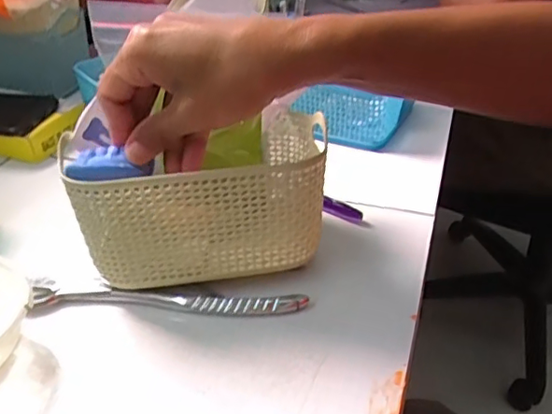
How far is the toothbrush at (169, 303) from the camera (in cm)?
37.4
